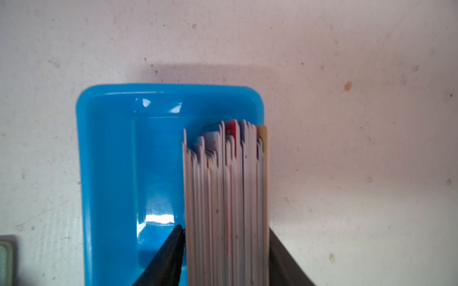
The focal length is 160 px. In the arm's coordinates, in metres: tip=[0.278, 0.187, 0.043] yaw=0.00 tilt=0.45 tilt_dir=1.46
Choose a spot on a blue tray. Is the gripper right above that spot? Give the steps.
Blue tray: at (132, 119)
Going straight down, the gripper lands at: (215, 209)
Error right in the picture: about -0.060 m
Error up in the picture: about 0.066 m
Picture right, in the arm's axes = (cos(yaw), sin(yaw)) = (cos(0.00), sin(0.00)) = (1.000, 0.000)
Picture up, in the arm's axes = (-sin(yaw), cos(yaw)) = (0.000, 1.000)
Move = error right * picture right + error up * picture up = -0.060 * (1.000, 0.000) + 0.066 * (0.000, 1.000) = (-0.060, 0.066) m
Target = tip + move = (0.278, 0.187) + (-0.060, 0.066) = (0.218, 0.253) m
Length of the move = sqrt((-0.060)^2 + 0.066^2) = 0.089 m
Lined up (within 0.02 m)? 0.089 >= 0.02, so no
